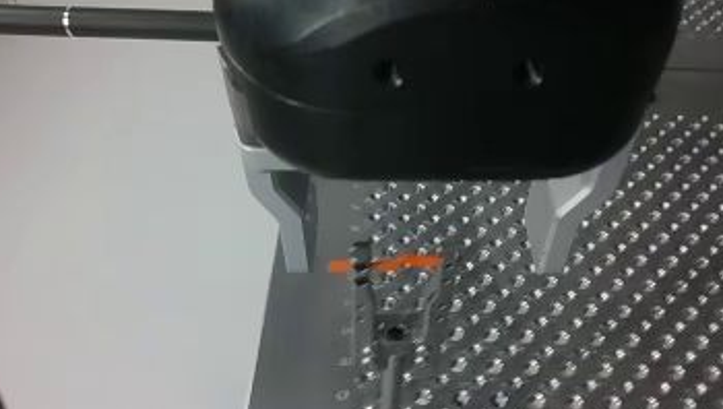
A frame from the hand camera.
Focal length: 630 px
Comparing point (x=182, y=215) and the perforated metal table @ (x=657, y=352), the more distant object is point (x=182, y=215).
